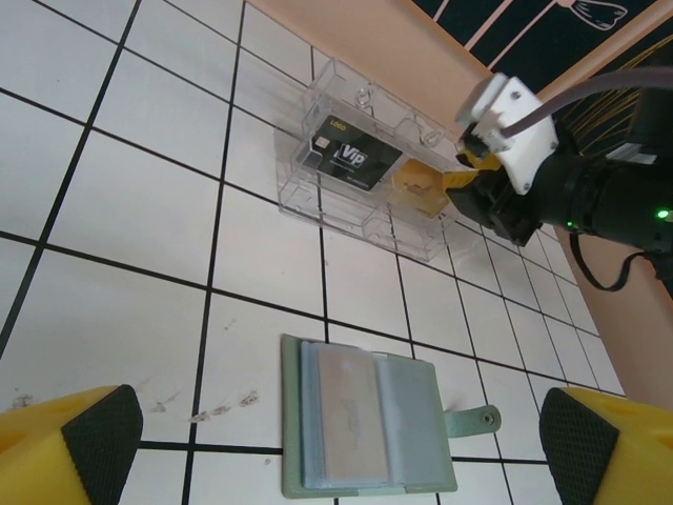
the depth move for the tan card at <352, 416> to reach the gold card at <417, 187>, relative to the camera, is farther
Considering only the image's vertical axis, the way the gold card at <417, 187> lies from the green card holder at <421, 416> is up.
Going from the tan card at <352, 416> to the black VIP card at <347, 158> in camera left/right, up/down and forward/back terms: 1 mm left, 203 mm up and 87 mm forward.
